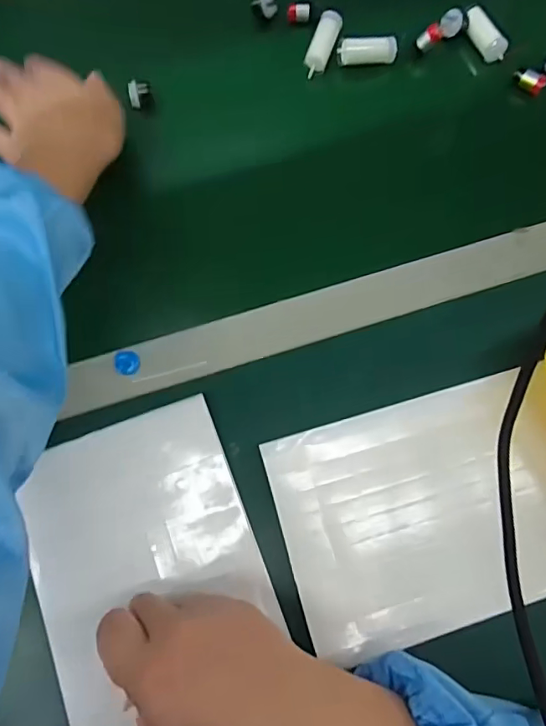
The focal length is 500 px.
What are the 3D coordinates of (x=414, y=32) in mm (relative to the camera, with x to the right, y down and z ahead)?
(134, -315, 474)

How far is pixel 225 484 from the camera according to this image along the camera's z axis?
0.355 meters

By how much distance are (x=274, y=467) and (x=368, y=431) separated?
7.7cm

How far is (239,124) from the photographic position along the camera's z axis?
0.601 metres

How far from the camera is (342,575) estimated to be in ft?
1.156

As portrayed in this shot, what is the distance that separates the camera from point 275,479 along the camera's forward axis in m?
0.359

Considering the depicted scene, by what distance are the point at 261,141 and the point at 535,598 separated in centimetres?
54.6

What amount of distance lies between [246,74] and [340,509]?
19.74 inches

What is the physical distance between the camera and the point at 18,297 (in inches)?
10.62

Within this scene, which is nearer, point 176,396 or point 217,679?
point 217,679

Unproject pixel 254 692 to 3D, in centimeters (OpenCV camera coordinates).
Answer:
(-0.9, 16.7, 25.2)

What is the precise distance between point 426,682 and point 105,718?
0.216 metres

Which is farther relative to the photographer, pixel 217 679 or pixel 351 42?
pixel 351 42

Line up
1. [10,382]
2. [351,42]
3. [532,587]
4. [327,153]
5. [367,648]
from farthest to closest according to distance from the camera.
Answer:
[327,153], [351,42], [532,587], [367,648], [10,382]

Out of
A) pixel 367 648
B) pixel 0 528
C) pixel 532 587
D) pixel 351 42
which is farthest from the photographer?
pixel 351 42

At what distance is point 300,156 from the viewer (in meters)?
0.610

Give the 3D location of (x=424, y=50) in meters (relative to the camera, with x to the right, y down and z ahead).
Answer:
(0.141, -0.293, 0.466)

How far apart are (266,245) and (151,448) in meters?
0.320

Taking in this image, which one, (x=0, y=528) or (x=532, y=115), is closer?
(x=0, y=528)

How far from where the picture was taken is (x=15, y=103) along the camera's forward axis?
415mm

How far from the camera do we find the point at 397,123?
1.820ft

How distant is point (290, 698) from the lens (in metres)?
0.254

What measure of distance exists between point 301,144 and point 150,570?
0.495m
